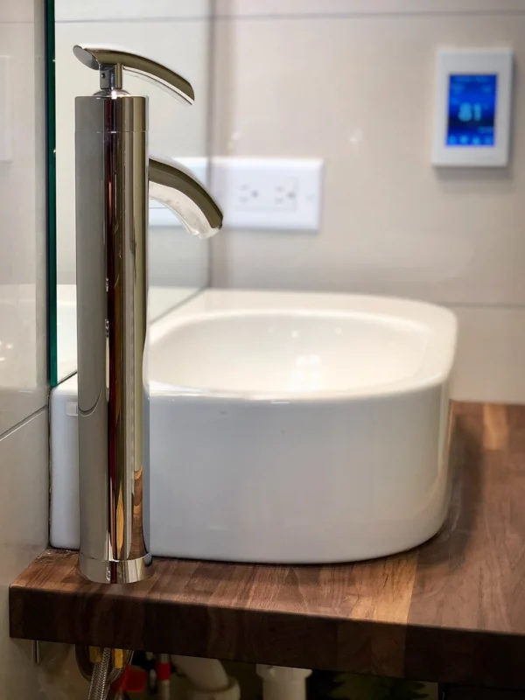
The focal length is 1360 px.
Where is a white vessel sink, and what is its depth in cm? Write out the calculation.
Pixel: (293, 430)
Edges: (55, 482), (447, 395)
Apparent span = √((447 - 55)² + (482 - 395)²) = 402 px
Physical span ≈ 25.9 cm
Distance = focal length × physical span / apparent span = 1360 × 25.9 / 402 = 87.6 cm
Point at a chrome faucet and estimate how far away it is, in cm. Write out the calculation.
Pixel: (117, 304)
Edges: (108, 579), (126, 54)
Apparent span = √((126 - 108)² + (579 - 54)²) = 525 px
Physical span ≈ 31.3 cm
Distance = focal length × physical span / apparent span = 1360 × 31.3 / 525 = 81.1 cm
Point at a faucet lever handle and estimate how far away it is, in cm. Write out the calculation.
Pixel: (132, 66)
Edges: (73, 51), (192, 89)
Apparent span = √((192 - 73)² + (89 - 51)²) = 125 px
Physical span ≈ 7.4 cm
Distance = focal length × physical span / apparent span = 1360 × 7.4 / 125 = 80.5 cm
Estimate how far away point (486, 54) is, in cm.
125.6
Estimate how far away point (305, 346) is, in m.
1.190
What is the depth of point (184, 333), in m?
1.127
